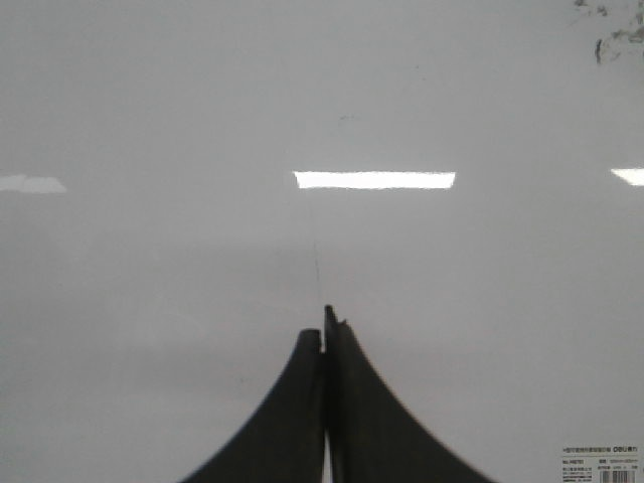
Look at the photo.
Query: Depth-wise, which is further back, point 451,460 or the printed label at 602,463?
Result: The printed label at 602,463.
Query: What is the Euclidean distance between point 451,460 and the printed label at 602,463?
Result: 30.2 cm.
Query: What is the distance between the bare whiteboard at 202,111 and point 168,117, measured point to point?
Result: 2.2 cm.
Query: From where this photo was taken, how far away is point 176,168?
Result: 31.4 cm.
Query: I want to know how far the bare whiteboard at 202,111 is from the camera.
Result: 31.4 cm.
Query: Distance of point 181,426 from the lens?
Result: 31.4 cm.
